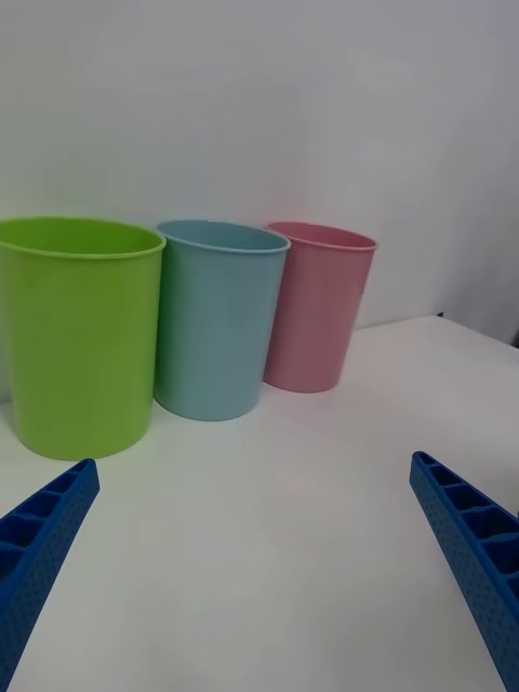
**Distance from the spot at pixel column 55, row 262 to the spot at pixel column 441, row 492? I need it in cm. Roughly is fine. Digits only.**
34

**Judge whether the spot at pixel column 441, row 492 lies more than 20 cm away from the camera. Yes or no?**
No.

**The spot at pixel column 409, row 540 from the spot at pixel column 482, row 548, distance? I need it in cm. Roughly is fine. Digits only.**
35

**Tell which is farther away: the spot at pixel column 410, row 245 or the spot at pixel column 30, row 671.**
spot at pixel column 410, row 245

